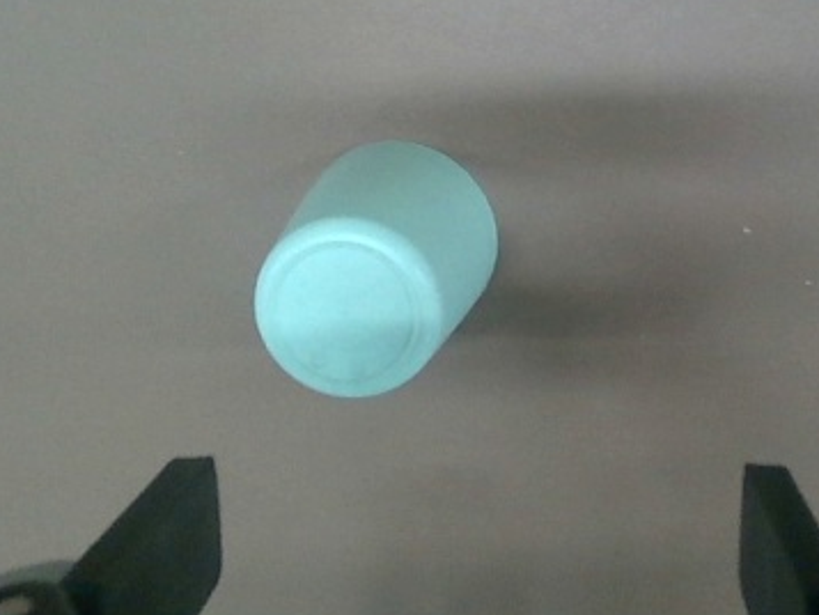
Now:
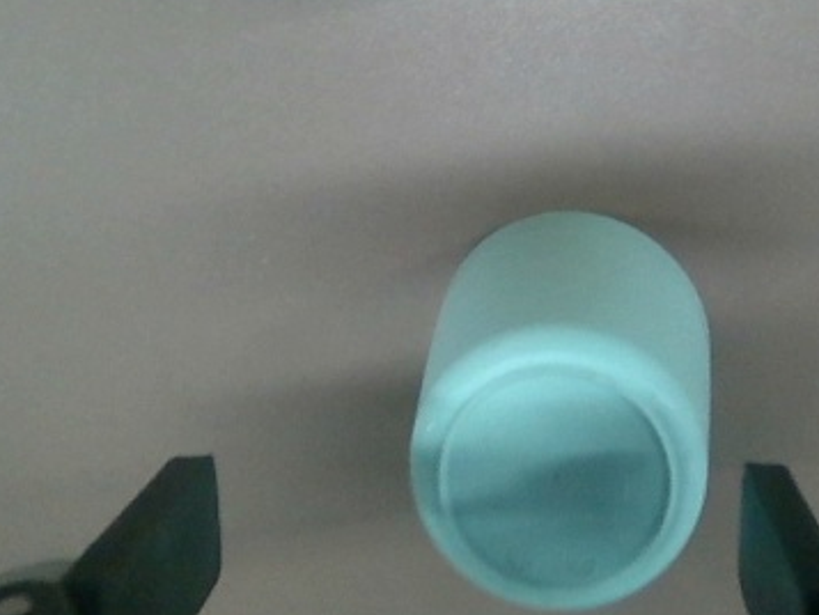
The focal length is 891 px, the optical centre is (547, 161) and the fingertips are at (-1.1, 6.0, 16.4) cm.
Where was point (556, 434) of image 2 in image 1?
[349, 286]
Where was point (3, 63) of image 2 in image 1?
out of view
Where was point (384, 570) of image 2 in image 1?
[251, 370]
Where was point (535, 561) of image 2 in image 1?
[328, 363]
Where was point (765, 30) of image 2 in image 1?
[559, 26]
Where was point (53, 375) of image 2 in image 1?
[18, 220]
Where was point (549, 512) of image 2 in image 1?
[339, 334]
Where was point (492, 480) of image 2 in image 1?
[304, 310]
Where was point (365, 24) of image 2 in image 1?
out of view
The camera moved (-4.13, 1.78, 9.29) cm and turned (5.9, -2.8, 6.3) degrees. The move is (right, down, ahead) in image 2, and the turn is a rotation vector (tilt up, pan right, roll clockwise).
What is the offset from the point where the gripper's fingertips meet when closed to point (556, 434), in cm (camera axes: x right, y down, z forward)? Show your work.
Match in image 1: (349, 286)
Lens distortion: small
Corrected for the turn = (349, 286) rotated by (-5.9, 2.8, -6.3) degrees = (411, 399)
Disparity in x = 411 - 556 = -145 px
Pixels from centre = 411 - 547 = -136 px
Depth = (focal length · move right - pixels from centre · move ahead) / disparity = (891 · (-4.13) - (-136) · 9.29) / (-145) = (-3679.83 - (-1263.44)) / (-145) = -2416.39 / (-145) = 16.7 cm
Right of the camera = (x - centre x) · depth / focal length = (556 - 547) · 16.7 / 891 = 0.2 cm
Down from the camera = (y - centre y) · depth / focal length = (434 - 161) · 16.7 / 891 = 5.1 cm
Offset = (right, down, depth) - fingertips = (0.2, 5.1, 16.7) - (-1.1, 6.0, 16.4) = (1.3, -0.9, 0.3) cm
Between the fingers? yes
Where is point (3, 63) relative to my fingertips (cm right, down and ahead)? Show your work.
Match in image 1: out of view, so can't triangulate
Depth ≈ 24.8 cm
Right of the camera ≈ -15.3 cm
Down from the camera ≈ -2.8 cm
Offset = (right, down, depth) - fingertips = (-15.3, -2.8, 24.8) - (-1.1, 6.0, 16.4) = (-14.2, -8.8, 8.4) cm
Between the fingers? no
